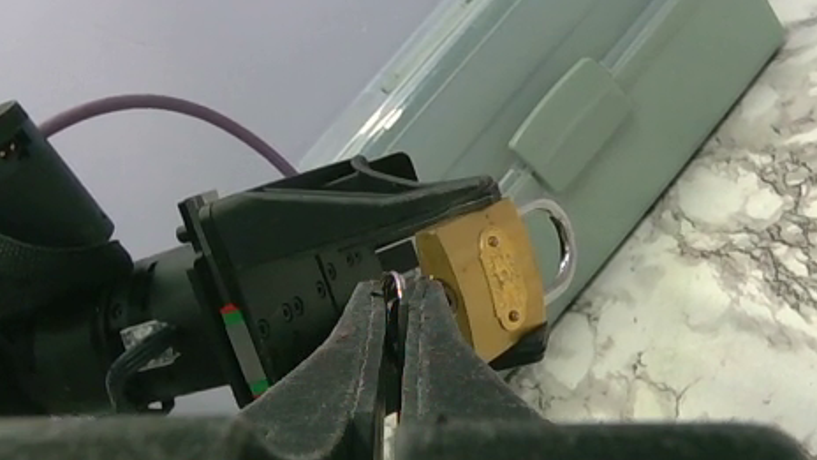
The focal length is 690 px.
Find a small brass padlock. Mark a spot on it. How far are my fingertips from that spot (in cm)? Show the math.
Where the fingertips would meet: at (407, 300), depth ≈ 14.9 cm
Small brass padlock: at (478, 252), depth ≈ 17.0 cm
Ahead = object depth - fingertip depth = 17.0 - 14.9 = 2.1 cm
Right of the fingertips ≈ 1.6 cm
Down from the fingertips ≈ -0.9 cm
Distance = √(ahead² + right² + down²) = √(2.1² + 1.6² + (-0.9)²) = 2.8 cm
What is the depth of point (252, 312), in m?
0.20
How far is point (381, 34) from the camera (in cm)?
67.9
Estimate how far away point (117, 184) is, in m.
0.64
